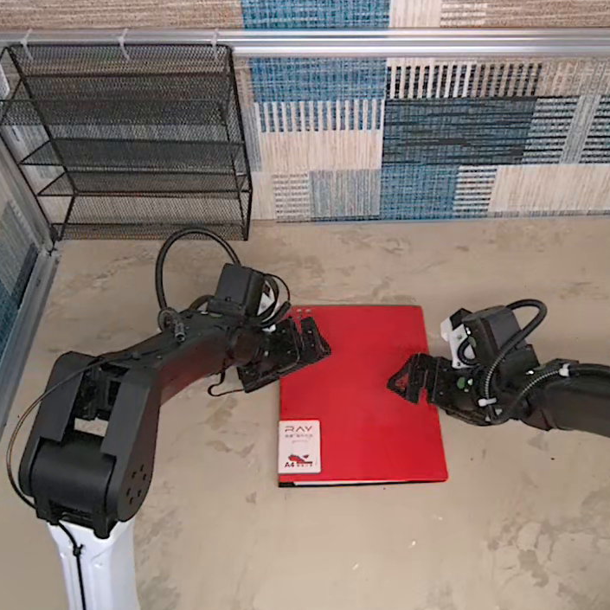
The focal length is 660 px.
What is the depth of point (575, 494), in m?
0.902
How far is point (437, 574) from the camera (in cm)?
83.6
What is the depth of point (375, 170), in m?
1.189
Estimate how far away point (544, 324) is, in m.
0.810
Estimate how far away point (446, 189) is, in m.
1.220
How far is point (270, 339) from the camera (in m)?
0.889
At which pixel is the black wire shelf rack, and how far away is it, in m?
(113, 142), 1.123 m
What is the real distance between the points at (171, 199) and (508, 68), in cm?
63.2
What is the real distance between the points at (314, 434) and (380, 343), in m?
0.231
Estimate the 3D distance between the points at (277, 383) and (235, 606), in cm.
31.1
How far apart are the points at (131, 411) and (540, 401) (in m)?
0.422
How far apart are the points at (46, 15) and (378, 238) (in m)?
0.640
